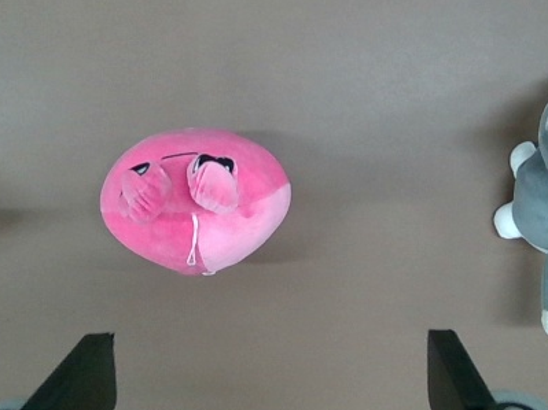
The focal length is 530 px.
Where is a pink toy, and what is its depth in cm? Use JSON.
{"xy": [191, 199], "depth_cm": 47.0}
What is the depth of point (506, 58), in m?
0.605
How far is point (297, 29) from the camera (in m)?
0.611
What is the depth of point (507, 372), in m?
0.624
